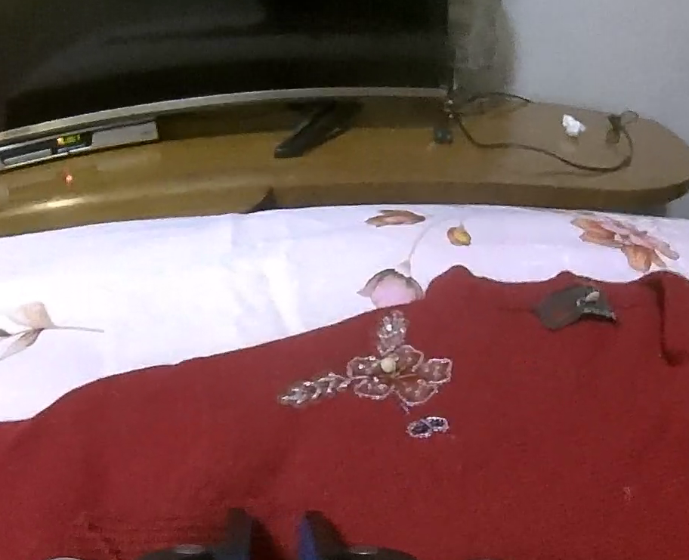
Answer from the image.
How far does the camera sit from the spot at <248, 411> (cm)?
19.1
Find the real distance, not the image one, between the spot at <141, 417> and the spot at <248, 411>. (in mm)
38
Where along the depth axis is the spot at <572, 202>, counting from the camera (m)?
0.644
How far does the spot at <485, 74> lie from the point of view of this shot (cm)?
94.9
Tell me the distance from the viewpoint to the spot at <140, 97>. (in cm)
70.2
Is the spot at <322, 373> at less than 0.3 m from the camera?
Yes
